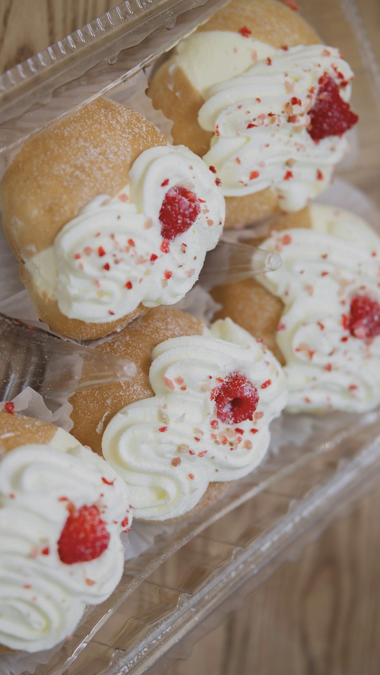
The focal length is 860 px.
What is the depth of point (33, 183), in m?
0.26
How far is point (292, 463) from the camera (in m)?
0.35
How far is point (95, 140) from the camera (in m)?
0.26
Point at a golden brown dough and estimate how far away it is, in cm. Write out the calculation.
Location: (135, 388)
Opposite edges: (150, 309), (170, 520)
Apparent size = sqrt((170 - 150)^2 + (520 - 309)^2) = 212 px
Real size ≈ 7.2 cm
Depth = focal length * real size / apparent size = 860 * 7.2 / 212 = 29.2 cm
